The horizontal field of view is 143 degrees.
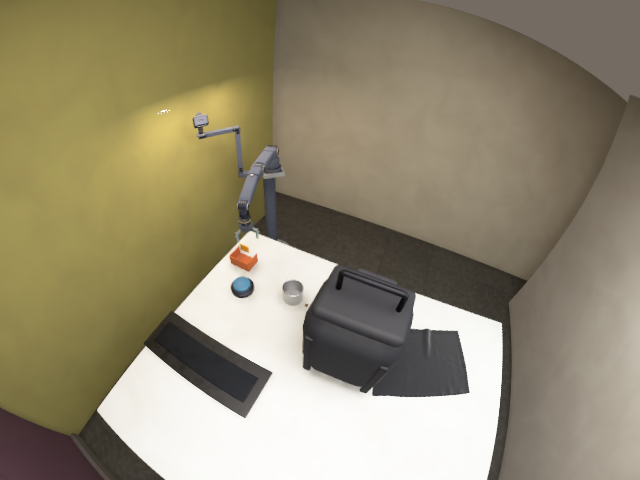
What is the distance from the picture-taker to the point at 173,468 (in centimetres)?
59.3

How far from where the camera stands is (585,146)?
1336 millimetres

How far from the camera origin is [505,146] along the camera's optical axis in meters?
1.805

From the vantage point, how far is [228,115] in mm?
1754

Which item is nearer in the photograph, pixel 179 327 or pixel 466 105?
pixel 179 327

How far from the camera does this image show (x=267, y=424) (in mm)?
814

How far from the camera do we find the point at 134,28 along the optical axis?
735 millimetres

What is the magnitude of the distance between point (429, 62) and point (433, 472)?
2709mm

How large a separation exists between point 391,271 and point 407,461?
1.877 meters

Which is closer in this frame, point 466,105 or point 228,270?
point 228,270

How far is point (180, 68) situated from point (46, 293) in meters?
1.505

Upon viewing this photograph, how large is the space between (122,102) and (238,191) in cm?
141.7

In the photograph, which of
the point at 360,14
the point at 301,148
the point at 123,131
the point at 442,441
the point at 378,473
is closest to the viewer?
the point at 378,473

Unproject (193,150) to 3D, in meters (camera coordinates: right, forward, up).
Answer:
(-0.891, 1.575, 0.630)

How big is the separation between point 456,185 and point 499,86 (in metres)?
1.082

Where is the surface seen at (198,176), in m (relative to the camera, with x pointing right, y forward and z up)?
(-0.907, 1.723, 0.474)

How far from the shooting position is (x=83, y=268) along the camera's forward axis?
0.998 m

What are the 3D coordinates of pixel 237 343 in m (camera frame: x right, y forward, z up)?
(-0.379, 1.067, -0.475)

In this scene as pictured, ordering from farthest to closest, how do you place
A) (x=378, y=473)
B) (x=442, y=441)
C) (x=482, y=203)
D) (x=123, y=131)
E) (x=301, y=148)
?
(x=301, y=148)
(x=482, y=203)
(x=123, y=131)
(x=442, y=441)
(x=378, y=473)

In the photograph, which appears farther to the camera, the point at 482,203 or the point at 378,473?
the point at 482,203

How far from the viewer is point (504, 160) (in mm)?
1884

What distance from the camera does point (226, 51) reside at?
140.6 cm

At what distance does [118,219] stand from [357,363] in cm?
146.5
